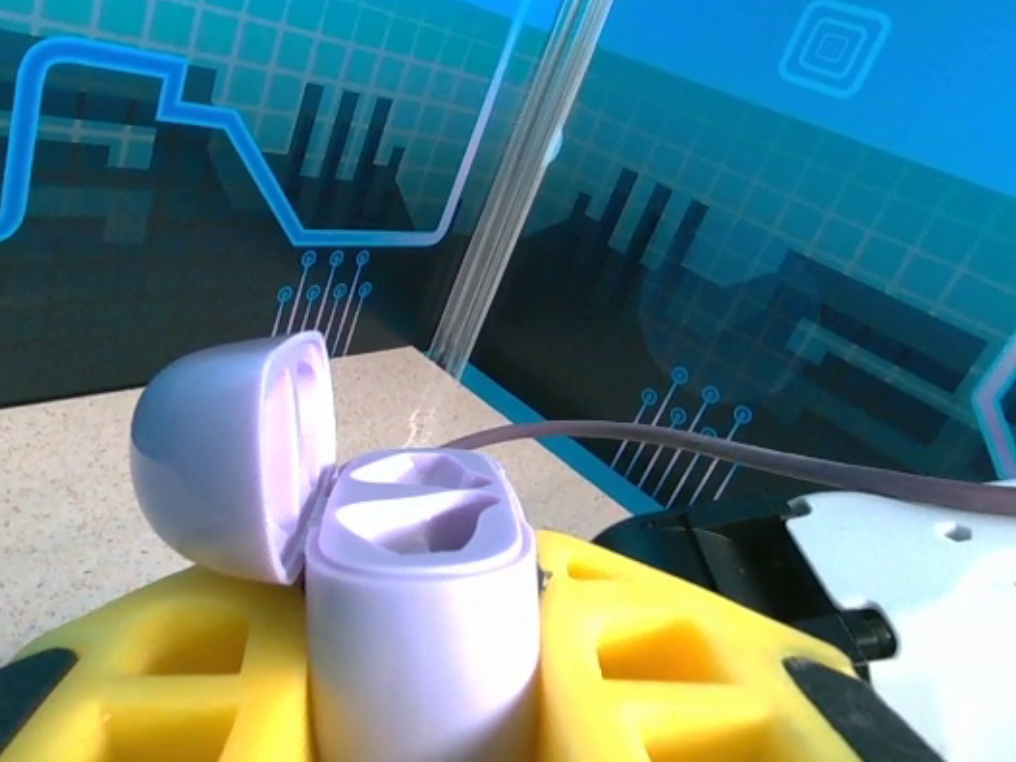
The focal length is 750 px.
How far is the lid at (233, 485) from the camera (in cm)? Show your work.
Real size ≈ 2.1 cm
Edges: (233, 346), (233, 575)
Size in pixels = 575 - 346 = 229 px
Distance = focal length × real size / size in pixels = 750 × 2.1 / 229 = 6.9 cm
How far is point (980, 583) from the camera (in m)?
0.177
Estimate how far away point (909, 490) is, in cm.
20.6
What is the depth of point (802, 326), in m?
0.703
